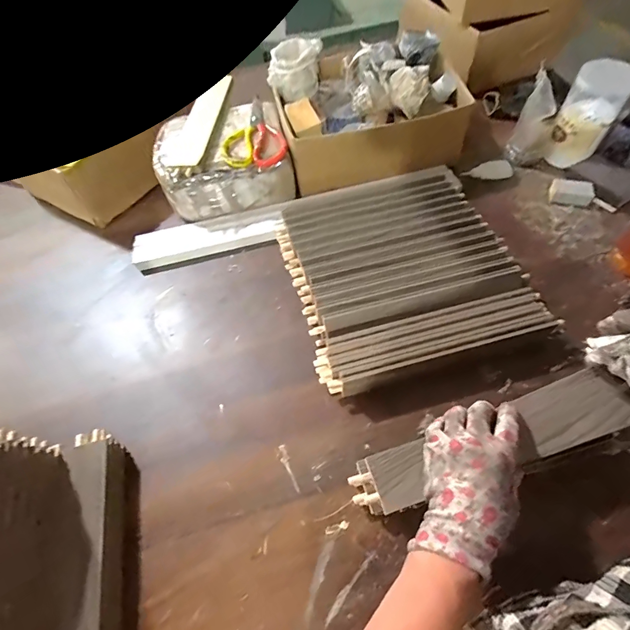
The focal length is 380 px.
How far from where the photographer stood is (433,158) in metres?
0.709

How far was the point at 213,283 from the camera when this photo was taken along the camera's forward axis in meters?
0.621

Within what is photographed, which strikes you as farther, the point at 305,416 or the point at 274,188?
the point at 274,188

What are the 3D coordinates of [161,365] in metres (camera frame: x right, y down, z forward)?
(-0.220, 0.072, 0.541)

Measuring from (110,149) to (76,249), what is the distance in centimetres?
18.3

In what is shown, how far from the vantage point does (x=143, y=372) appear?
1.752ft

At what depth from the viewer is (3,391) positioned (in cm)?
53.7

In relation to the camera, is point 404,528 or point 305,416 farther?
point 305,416

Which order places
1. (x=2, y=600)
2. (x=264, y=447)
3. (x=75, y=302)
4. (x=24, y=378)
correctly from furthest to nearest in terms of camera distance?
(x=75, y=302), (x=24, y=378), (x=264, y=447), (x=2, y=600)

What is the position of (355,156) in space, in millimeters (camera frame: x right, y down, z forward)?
(70, -272, 650)

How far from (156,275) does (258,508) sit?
0.389 meters

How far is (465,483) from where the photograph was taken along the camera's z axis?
331 millimetres

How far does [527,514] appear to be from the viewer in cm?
42.5

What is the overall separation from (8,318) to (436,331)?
65.8 cm

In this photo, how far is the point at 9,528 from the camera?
14.35 inches

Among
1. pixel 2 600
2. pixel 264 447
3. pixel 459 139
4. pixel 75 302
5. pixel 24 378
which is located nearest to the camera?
pixel 2 600

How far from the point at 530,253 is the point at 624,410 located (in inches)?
11.41

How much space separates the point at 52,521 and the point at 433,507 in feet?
1.315

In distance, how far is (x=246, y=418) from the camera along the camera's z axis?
0.505m

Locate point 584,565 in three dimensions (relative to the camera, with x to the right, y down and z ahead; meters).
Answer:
(0.280, 0.261, 0.392)

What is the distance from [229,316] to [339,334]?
0.183 metres

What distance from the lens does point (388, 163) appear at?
692 millimetres

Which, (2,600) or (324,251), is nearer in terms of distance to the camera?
(2,600)
